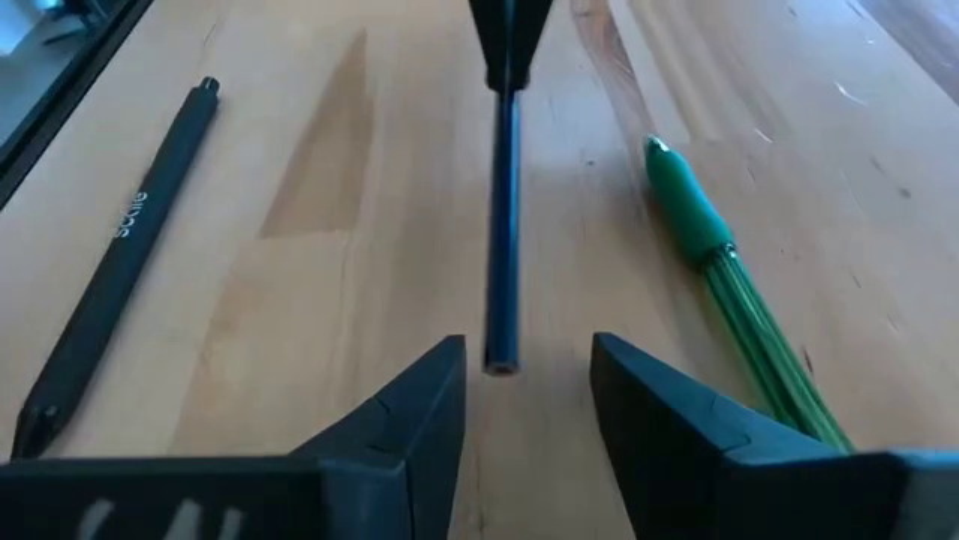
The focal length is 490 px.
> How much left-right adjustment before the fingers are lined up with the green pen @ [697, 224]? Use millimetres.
42 millimeters to the right
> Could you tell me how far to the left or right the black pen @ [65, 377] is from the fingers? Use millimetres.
118 millimeters to the left
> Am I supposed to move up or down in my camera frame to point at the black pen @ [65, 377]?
down
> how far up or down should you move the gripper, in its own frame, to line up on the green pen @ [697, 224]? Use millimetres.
24 millimeters up
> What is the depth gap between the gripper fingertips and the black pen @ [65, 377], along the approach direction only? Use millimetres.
8 millimeters
